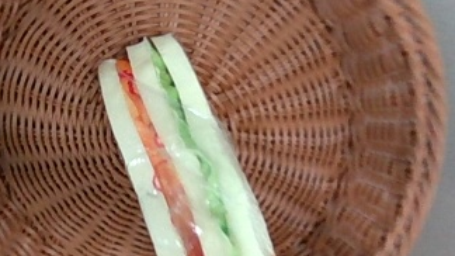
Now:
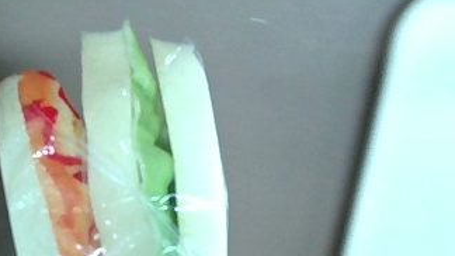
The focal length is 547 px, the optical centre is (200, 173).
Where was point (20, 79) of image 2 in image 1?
moved
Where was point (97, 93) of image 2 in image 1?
moved
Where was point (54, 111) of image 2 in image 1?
moved
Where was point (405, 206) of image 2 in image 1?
out of view
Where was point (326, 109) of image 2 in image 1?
out of view
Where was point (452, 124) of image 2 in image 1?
out of view
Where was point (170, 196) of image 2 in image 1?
moved
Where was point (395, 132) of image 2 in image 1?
out of view
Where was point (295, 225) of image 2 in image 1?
out of view
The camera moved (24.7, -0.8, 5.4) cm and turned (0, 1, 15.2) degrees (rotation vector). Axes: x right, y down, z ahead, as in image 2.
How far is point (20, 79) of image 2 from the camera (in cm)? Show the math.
Match in image 1: it moved, so can't triangulate
Estimated depth ≈ 11.5 cm
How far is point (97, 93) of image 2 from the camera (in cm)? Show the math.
Match in image 1: it moved, so can't triangulate
Estimated depth ≈ 11.2 cm
